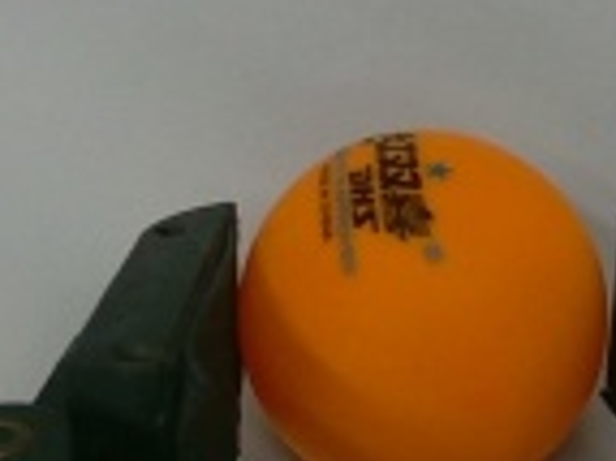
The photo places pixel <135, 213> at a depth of 13 cm.
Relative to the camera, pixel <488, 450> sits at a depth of 8 cm.
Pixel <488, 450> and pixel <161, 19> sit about 8 cm from each other.
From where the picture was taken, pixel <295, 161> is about 13 cm away.
